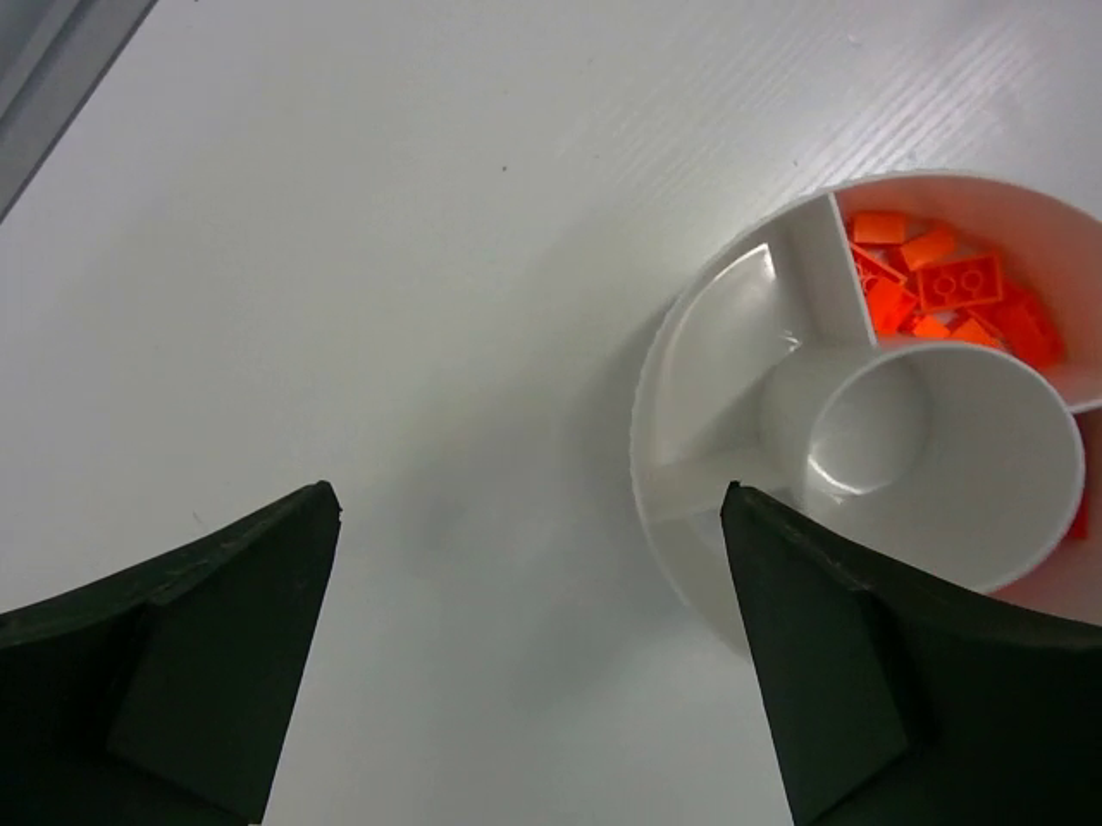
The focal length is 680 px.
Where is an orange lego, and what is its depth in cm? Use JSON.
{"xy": [966, 283], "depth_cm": 21.8}
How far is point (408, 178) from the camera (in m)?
0.28
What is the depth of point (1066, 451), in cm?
15.9
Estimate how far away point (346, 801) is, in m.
0.34
